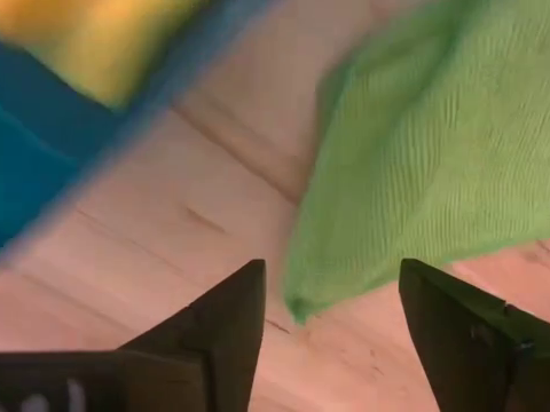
The camera sees the surface at (183, 331) at a depth of 64 millimetres.
The camera sees the surface at (254, 274) at a depth of 92 millimetres.
A straight line from the surface at (105, 65) to the surface at (89, 147) would be 28 millimetres long.
The estimated depth of the surface at (105, 65) from the camera is 107 millimetres.
The camera's distance to the surface at (89, 147) comes out to 122 millimetres.
The surface at (242, 61) appears at a camera distance of 122 millimetres.
The surface at (273, 247) is at a depth of 139 millimetres.
